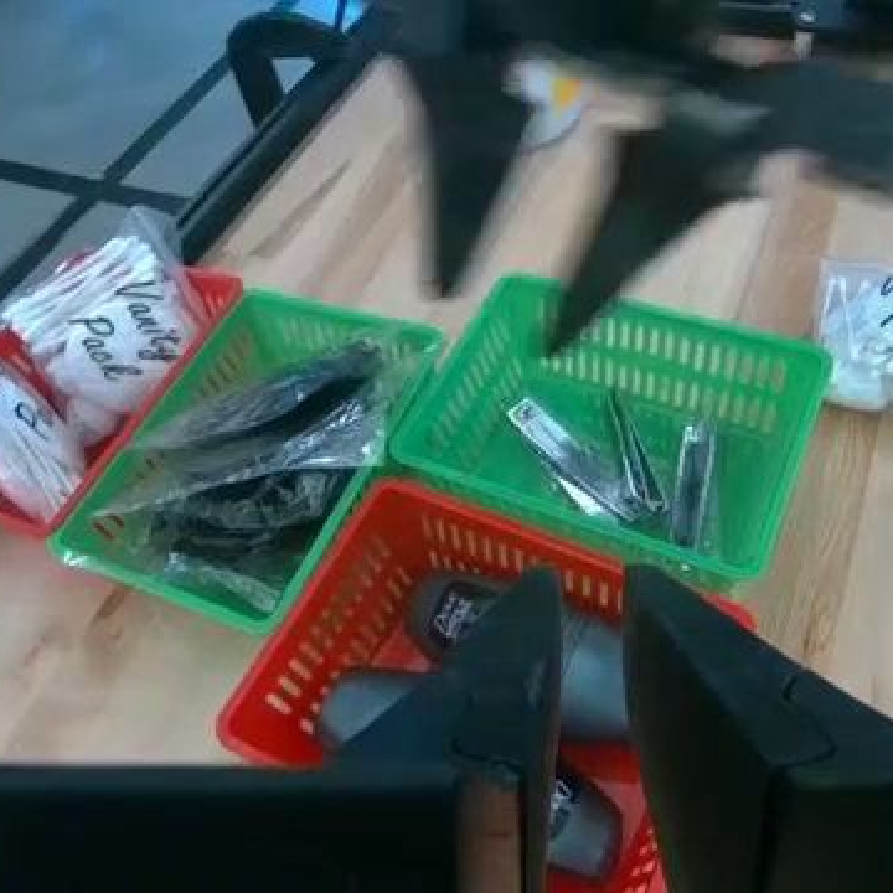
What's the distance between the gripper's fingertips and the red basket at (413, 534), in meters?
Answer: 0.225 m
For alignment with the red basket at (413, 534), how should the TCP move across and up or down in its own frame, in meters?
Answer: 0.057 m left / 0.087 m down
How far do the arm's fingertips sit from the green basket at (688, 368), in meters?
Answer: 0.266 m
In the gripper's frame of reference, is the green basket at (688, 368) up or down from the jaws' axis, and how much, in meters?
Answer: 0.032 m down
